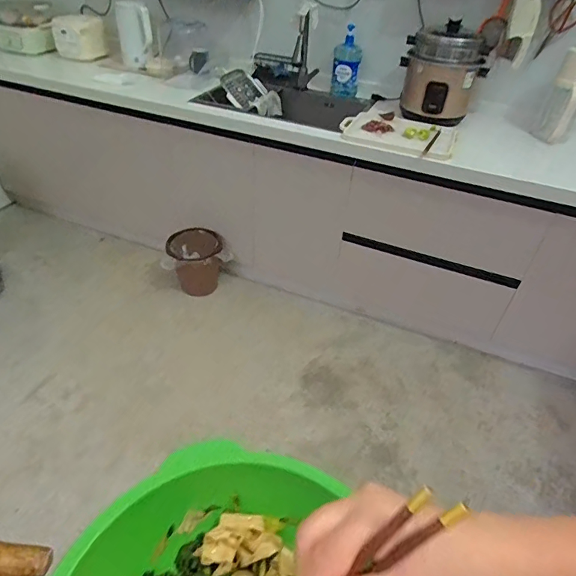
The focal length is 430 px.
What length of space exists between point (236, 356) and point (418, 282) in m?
0.776

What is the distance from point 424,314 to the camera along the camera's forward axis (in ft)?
5.927

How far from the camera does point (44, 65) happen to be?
1925 mm

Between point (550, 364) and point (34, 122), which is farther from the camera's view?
point (34, 122)

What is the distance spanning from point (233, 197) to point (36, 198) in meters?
1.138

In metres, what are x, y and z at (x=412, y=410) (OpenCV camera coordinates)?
(0.444, 0.437, 1.534)

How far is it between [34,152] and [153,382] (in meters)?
1.267

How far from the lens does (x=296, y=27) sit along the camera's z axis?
1548 mm

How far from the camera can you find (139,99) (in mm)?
1682

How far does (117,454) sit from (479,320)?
55.97 inches

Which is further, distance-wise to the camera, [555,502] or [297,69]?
[297,69]

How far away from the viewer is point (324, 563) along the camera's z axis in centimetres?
24.6

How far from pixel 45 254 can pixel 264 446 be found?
54.30 inches

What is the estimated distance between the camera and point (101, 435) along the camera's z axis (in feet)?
4.657

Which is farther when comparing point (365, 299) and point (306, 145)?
point (365, 299)

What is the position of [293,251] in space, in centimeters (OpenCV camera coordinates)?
(2.4, -15.7, 183.0)

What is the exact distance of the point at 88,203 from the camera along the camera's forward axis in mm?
2121

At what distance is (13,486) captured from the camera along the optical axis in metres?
1.218

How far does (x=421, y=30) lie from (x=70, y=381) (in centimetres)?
174.1

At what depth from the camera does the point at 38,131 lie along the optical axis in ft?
6.326

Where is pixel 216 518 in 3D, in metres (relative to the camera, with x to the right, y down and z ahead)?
(-0.066, 0.212, 0.397)

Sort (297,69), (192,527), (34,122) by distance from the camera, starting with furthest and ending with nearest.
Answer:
(34,122)
(297,69)
(192,527)

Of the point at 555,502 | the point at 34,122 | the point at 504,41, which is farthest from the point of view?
the point at 34,122
